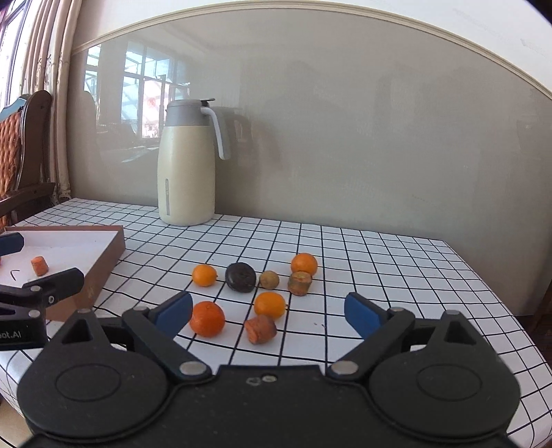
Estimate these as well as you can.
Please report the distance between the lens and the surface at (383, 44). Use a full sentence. From the lens, the surface at (383, 44) is about 44.7 cm away.
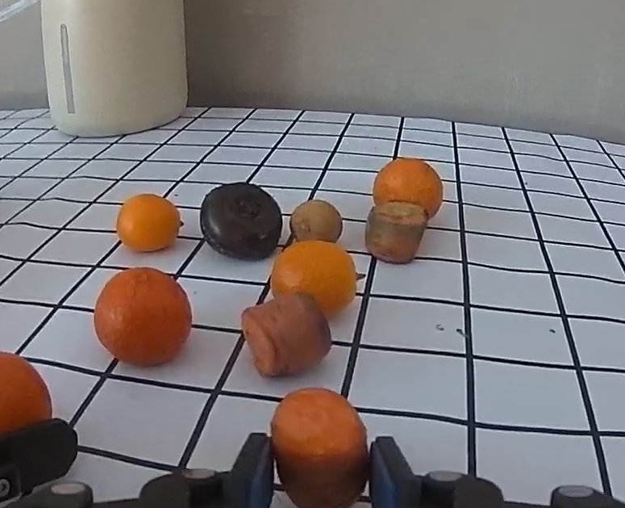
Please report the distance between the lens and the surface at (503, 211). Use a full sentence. From the lens, the surface at (503, 211) is about 37.1 cm away.
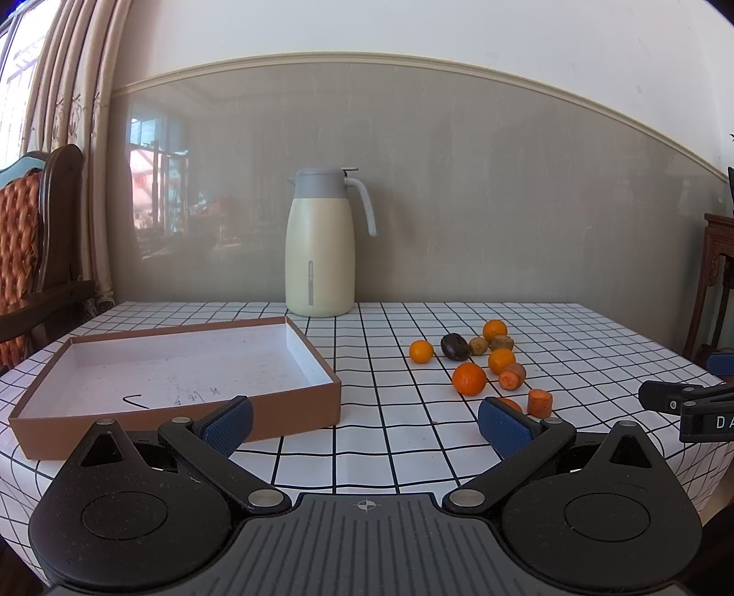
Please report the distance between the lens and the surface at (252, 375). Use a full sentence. From the lens, the surface at (252, 375) is about 39.5 cm away.
